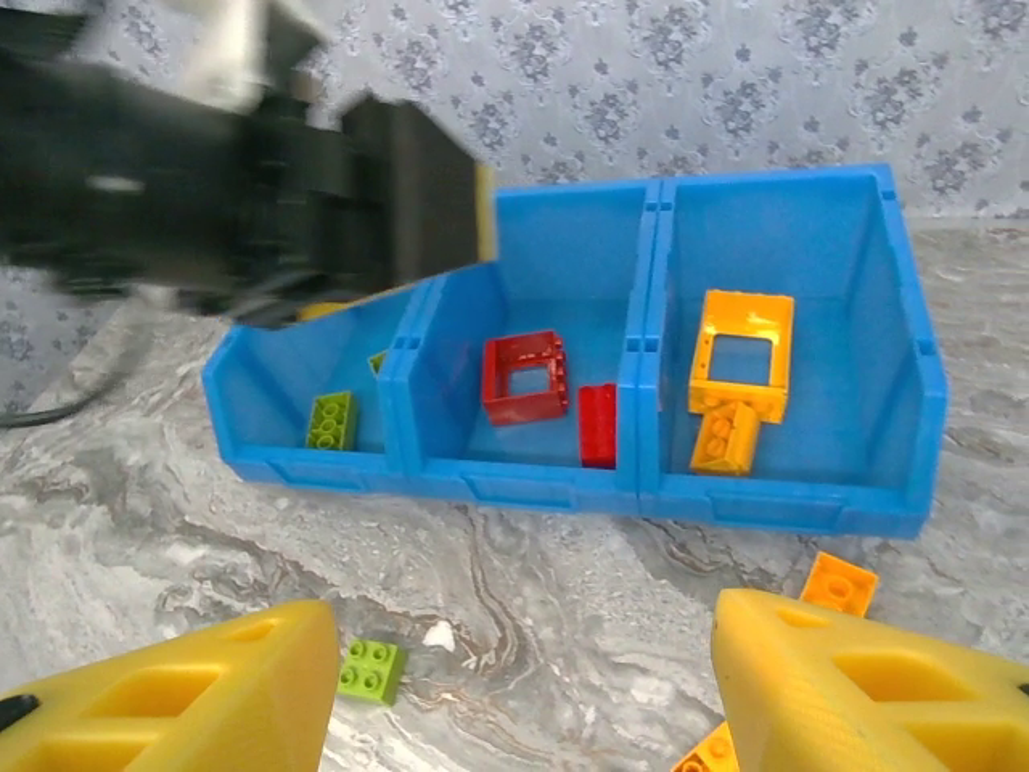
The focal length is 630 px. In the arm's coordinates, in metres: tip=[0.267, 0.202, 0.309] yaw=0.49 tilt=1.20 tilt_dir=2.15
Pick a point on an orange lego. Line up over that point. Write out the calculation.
Orange lego: at (838, 586)
Spot straight below the gripper: below the picture
Offset right in the picture ~ 0.117 m
Offset up in the picture ~ 0.115 m
Picture right, in the arm's axes = (cos(yaw), sin(yaw)) = (cos(0.49), sin(0.49)) = (0.882, 0.471)
Picture up, in the arm's axes = (-sin(yaw), cos(yaw)) = (-0.471, 0.882)
Move = offset right * picture right + offset up * picture up = 0.117 * (0.882, 0.471) + 0.115 * (-0.471, 0.882) = (0.049, 0.157) m
Target = tip + move = (0.267, 0.202) + (0.049, 0.157) = (0.316, 0.359) m
Length of the move = sqrt(0.049**2 + 0.157**2) = 0.164 m
Lined up already (within 0.02 m)? 0.164 >= 0.02, so no
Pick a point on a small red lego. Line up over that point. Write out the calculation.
Small red lego: at (537, 349)
Spot straight below the gripper: below the picture
Offset right in the picture ~ -0.044 m
Offset up in the picture ~ 0.333 m
Picture right, in the arm's axes = (cos(yaw), sin(yaw)) = (cos(0.49), sin(0.49)) = (0.882, 0.471)
Picture up, in the arm's axes = (-sin(yaw), cos(yaw)) = (-0.471, 0.882)
Move = offset right * picture right + offset up * picture up = -0.044 * (0.882, 0.471) + 0.333 * (-0.471, 0.882) = (-0.196, 0.273) m
Target = tip + move = (0.267, 0.202) + (-0.196, 0.273) = (0.071, 0.475) m
Length of the move = sqrt((-0.196)**2 + 0.273**2) = 0.336 m
Lined up already (within 0.02 m)? 0.336 >= 0.02, so no
